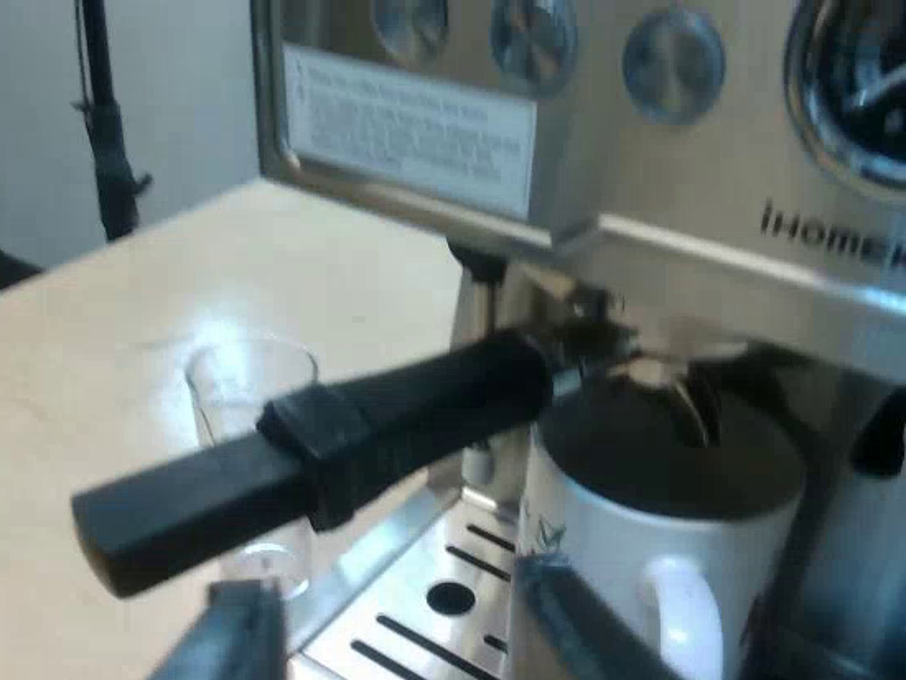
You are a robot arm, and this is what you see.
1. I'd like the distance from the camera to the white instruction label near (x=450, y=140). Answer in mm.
229
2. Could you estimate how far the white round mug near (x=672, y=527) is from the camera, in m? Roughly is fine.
0.28
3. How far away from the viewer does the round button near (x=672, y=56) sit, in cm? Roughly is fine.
19
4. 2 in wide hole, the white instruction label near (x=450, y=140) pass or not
Yes
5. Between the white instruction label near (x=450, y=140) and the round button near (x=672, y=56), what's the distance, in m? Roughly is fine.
0.05
